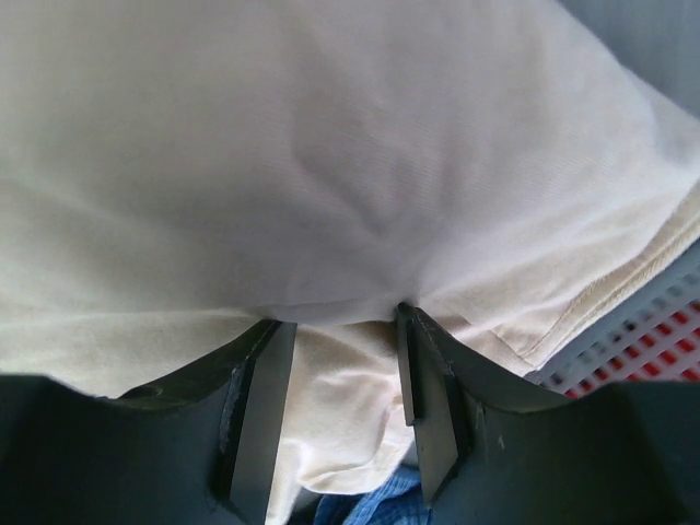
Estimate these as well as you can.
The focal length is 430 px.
Which of the point at x=494, y=82 and the point at x=439, y=388 is the camera farther from? Answer: the point at x=494, y=82
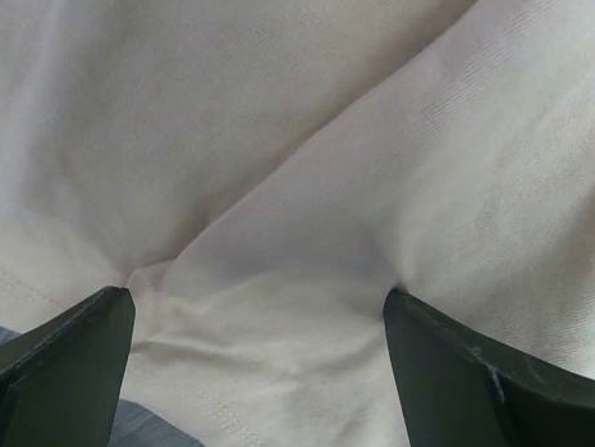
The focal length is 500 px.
Which of the point at x=534, y=8 and the point at x=17, y=428 is the camera farther from? Answer: the point at x=534, y=8
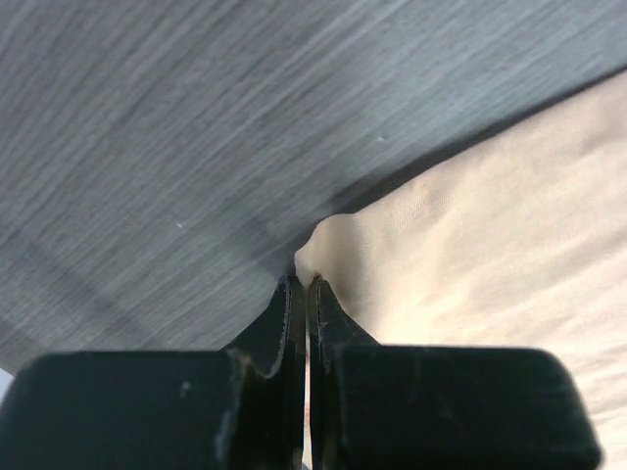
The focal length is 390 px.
Which of the point at x=583, y=251 and the point at x=41, y=90 is the camera farther from? Answer: the point at x=583, y=251
